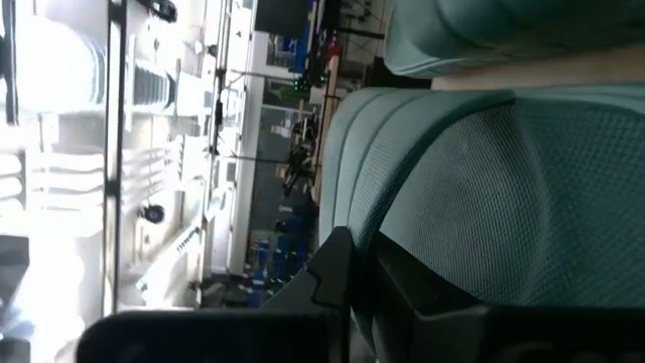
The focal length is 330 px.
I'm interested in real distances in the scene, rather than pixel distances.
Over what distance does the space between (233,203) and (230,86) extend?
1677 mm

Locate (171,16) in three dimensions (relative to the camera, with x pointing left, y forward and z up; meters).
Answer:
(1.805, 3.800, 1.972)

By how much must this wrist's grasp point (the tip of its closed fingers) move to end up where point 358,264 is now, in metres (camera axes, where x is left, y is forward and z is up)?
(0.001, -0.019, -0.003)

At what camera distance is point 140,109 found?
3432mm

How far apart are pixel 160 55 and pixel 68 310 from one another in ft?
9.188

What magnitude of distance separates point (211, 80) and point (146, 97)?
1.088 m

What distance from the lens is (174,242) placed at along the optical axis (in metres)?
4.523

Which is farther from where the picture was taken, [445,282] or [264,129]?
[264,129]

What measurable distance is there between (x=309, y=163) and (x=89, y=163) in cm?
186.0

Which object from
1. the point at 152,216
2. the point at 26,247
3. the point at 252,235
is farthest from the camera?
the point at 252,235

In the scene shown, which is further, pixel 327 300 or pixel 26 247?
pixel 26 247

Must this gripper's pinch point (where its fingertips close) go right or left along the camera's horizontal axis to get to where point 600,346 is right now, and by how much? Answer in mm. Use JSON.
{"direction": "right", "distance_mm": 21}

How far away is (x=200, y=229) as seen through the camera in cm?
468.3

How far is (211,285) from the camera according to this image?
4786mm

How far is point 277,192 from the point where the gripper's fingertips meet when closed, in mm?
4875

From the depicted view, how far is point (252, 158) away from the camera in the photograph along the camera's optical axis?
15.628ft

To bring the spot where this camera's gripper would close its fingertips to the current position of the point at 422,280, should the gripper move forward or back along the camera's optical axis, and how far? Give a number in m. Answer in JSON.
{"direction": "back", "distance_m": 0.041}

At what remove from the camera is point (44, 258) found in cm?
232.6

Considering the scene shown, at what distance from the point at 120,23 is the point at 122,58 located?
23.0 centimetres

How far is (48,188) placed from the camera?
247.6cm

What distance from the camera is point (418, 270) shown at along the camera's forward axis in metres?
0.074

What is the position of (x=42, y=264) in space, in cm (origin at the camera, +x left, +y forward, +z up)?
(202.8, 231.6, -57.5)

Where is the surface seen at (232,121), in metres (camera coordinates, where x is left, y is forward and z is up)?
(1.308, 4.582, 0.885)

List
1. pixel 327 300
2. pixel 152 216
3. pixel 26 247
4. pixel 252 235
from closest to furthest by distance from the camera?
pixel 327 300
pixel 26 247
pixel 152 216
pixel 252 235

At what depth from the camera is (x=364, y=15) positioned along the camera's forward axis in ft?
12.949

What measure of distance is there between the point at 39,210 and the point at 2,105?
0.897m
